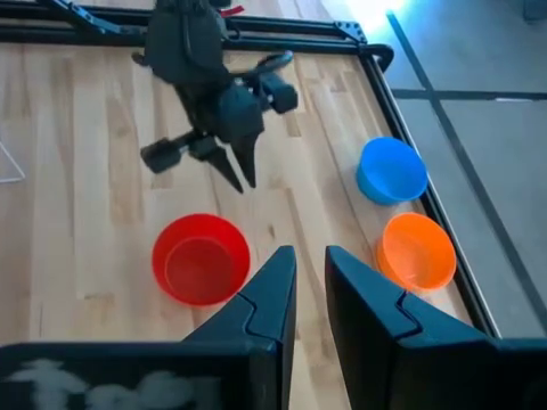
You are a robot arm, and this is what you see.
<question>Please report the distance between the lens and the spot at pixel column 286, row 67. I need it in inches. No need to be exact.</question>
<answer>28 in.</answer>
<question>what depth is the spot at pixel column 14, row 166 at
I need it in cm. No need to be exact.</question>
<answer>50 cm.</answer>
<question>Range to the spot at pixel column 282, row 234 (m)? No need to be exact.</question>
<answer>0.55 m.</answer>
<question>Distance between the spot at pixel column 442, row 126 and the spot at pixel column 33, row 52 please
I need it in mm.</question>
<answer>2035 mm.</answer>
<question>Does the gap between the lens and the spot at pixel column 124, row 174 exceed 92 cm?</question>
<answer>No.</answer>
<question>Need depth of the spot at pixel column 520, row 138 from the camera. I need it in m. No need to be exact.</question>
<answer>2.22 m.</answer>
